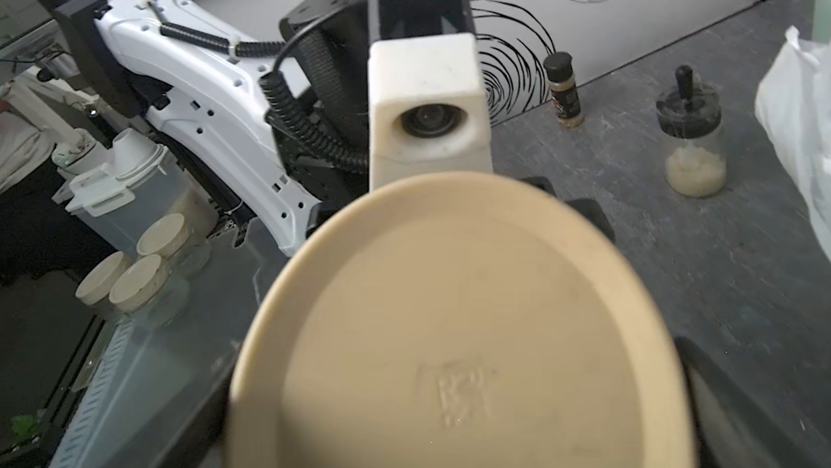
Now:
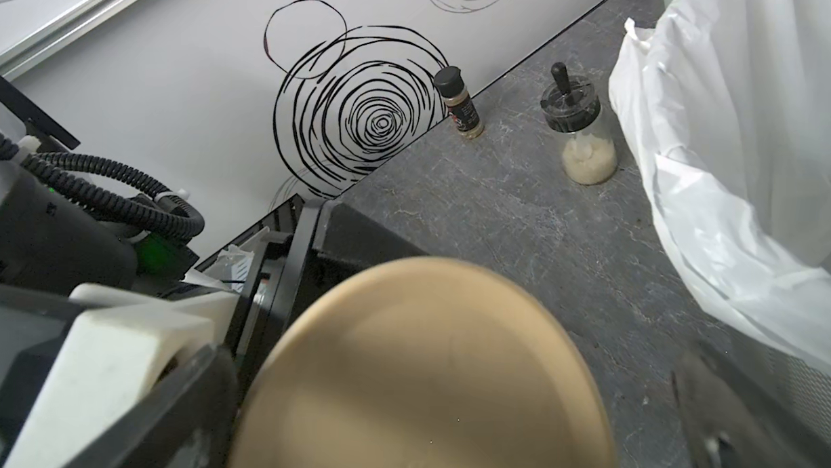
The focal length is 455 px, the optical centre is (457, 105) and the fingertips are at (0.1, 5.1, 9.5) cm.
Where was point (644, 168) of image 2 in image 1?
[801, 172]
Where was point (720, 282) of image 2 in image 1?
out of view
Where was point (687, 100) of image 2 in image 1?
out of view
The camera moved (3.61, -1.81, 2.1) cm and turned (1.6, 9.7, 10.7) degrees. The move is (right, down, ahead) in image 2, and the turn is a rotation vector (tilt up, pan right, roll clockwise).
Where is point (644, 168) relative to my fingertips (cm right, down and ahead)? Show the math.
Match in image 1: (801, 172)
Lens distortion: small
Corrected for the turn = (801, 172) rotated by (-1.6, -9.7, -10.7) degrees = (700, 125)
Disparity in x = 700 - 644 = 56 px
Pixels from centre = 700 - 457 = 243 px
Depth = (focal length · move right - pixels from centre · move ahead) / disparity = (455 · 3.61 - 243 · 2.1) / 56 = (1642.55 - 510.3) / 56 = 1132.25 / 56 = 20.2 cm
Right of the camera ≈ 8.3 cm
Down from the camera ≈ 2.6 cm
Offset = (right, down, depth) - fingertips = (8.3, 2.6, 20.2) - (0.1, 5.1, 9.5) = (8.2, -2.5, 10.7) cm
Between the fingers? no
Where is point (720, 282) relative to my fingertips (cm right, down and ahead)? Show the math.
Match in image 1: out of view, so can't triangulate
Estimated depth ≈ 14.3 cm
Right of the camera ≈ 8.3 cm
Down from the camera ≈ 5.2 cm
Offset = (right, down, depth) - fingertips = (8.3, 5.2, 14.3) - (0.1, 5.1, 9.5) = (8.2, 0.1, 4.8) cm
Between the fingers? no
